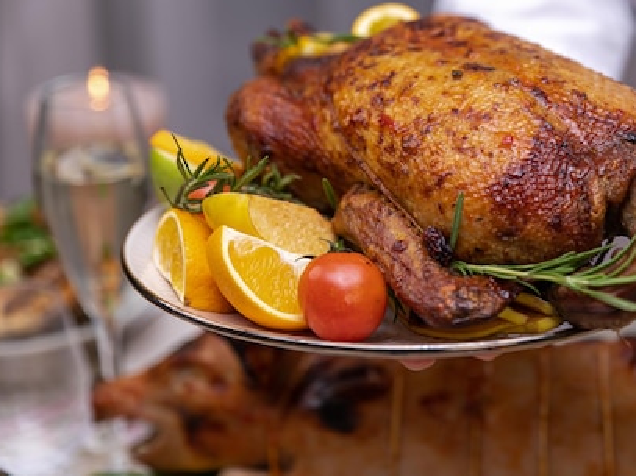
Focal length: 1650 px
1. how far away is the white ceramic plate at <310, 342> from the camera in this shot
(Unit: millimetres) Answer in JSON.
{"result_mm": 770}
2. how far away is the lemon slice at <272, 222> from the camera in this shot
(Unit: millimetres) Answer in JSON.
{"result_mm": 847}
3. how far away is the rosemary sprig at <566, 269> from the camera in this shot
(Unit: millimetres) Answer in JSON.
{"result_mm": 785}
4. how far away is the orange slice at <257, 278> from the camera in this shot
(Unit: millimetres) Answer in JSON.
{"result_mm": 801}
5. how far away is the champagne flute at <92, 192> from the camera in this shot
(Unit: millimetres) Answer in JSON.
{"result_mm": 1086}
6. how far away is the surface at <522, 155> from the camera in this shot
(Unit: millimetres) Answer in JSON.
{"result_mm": 810}
